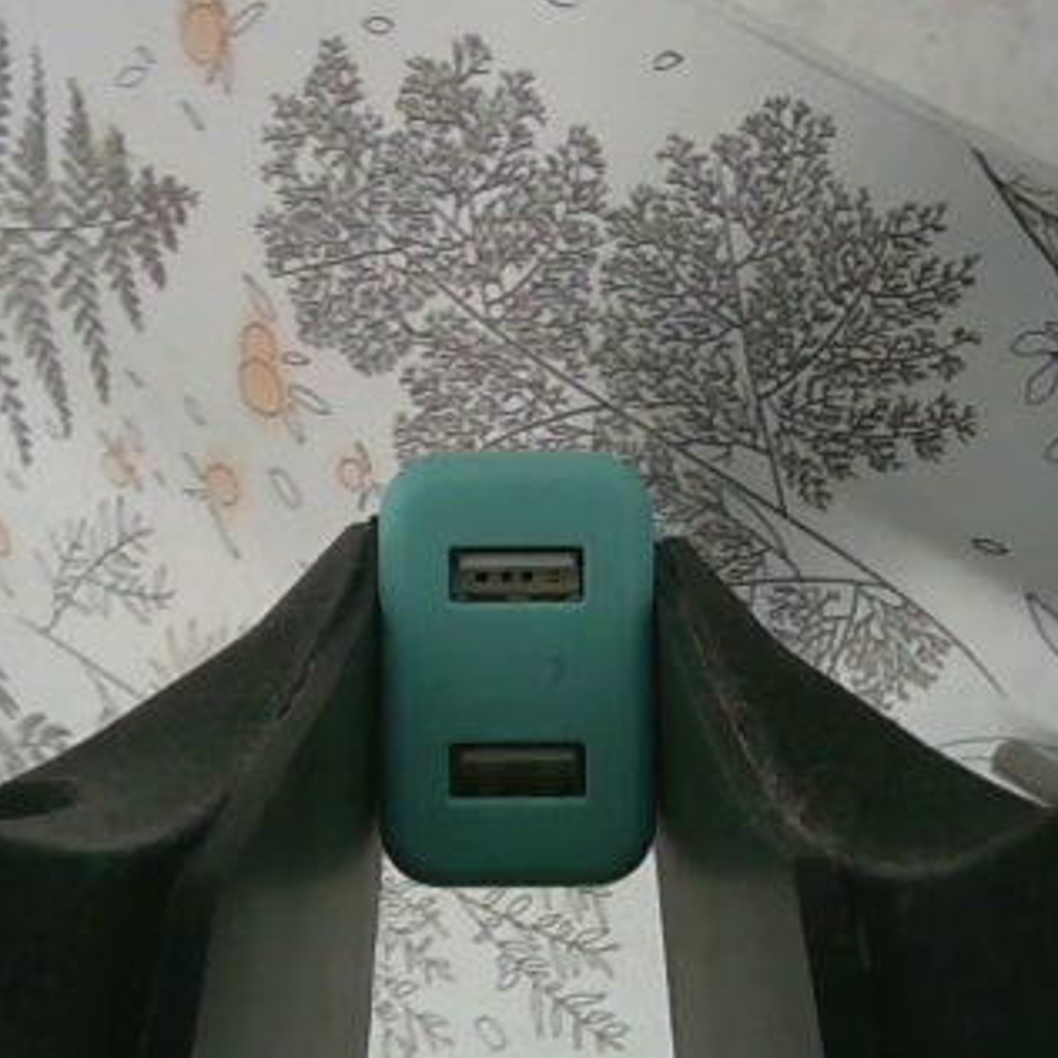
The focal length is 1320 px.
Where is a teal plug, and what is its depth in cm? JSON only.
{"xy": [513, 557], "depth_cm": 12.2}
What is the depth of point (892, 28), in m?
0.12
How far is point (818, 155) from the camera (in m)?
0.15
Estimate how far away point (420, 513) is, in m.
0.12
